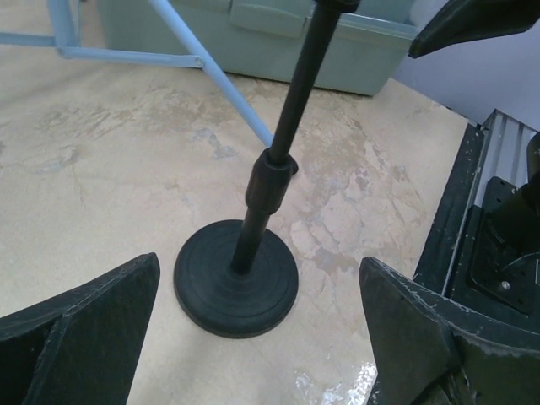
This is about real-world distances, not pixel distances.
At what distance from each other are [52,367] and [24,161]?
34.1 centimetres

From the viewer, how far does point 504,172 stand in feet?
1.711

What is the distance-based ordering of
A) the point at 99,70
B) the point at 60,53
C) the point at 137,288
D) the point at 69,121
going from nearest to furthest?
1. the point at 137,288
2. the point at 60,53
3. the point at 69,121
4. the point at 99,70

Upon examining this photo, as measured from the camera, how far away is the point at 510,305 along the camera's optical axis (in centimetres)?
36.5

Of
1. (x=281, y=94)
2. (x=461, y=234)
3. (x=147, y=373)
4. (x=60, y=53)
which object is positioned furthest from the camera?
(x=281, y=94)

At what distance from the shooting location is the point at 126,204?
0.348 m

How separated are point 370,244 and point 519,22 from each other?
23.8 cm

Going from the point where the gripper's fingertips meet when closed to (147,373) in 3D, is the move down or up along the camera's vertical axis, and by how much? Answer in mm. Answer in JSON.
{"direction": "down", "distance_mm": 99}

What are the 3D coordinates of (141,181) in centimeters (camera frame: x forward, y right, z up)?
(36.9, -12.9, 2.1)

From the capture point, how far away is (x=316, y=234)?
1.237 feet

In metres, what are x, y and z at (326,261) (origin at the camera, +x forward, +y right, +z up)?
(0.360, 0.057, -0.058)

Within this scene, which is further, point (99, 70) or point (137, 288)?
point (99, 70)

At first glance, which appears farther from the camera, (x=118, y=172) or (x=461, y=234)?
(x=461, y=234)

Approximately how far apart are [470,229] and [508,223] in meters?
0.040

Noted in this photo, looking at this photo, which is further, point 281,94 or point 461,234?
point 281,94

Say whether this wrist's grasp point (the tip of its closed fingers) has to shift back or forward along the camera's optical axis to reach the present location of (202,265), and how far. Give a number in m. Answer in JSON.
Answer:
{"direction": "forward", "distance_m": 0.163}

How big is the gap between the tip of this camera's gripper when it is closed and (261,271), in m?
0.175

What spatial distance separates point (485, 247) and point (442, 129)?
0.227 meters

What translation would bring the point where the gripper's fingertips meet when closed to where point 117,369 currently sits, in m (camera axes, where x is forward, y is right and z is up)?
(-0.039, -0.041, -0.025)

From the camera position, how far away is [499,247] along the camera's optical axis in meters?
0.406

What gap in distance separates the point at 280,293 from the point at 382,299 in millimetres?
205

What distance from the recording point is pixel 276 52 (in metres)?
0.481

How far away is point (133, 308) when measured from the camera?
122 mm

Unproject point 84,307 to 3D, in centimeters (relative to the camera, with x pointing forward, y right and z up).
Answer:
(9.1, -4.6, -2.6)

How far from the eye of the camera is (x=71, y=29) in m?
0.354

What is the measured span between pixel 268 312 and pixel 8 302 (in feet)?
0.647

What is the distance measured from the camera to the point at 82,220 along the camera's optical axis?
0.327 metres
